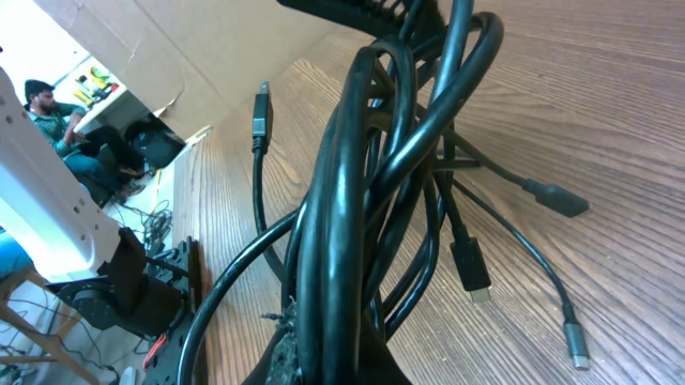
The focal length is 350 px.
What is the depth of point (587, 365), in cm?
22.6
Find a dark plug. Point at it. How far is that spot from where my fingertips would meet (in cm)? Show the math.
Where the fingertips would meet: at (339, 318), depth ≈ 9.5 cm
Dark plug: at (554, 198), depth ≈ 29.9 cm
Forward = object depth - fingertip depth = 29.9 - 9.5 = 20.4 cm
Right of the fingertips ≈ 18.6 cm
Down from the fingertips ≈ -2.8 cm
Straight-line distance = sqrt(forward^2 + right^2 + down^2) = sqrt(20.4^2 + 18.6^2 + (-2.8)^2) = 27.7 cm
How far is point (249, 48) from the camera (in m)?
0.850
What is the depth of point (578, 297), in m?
0.252
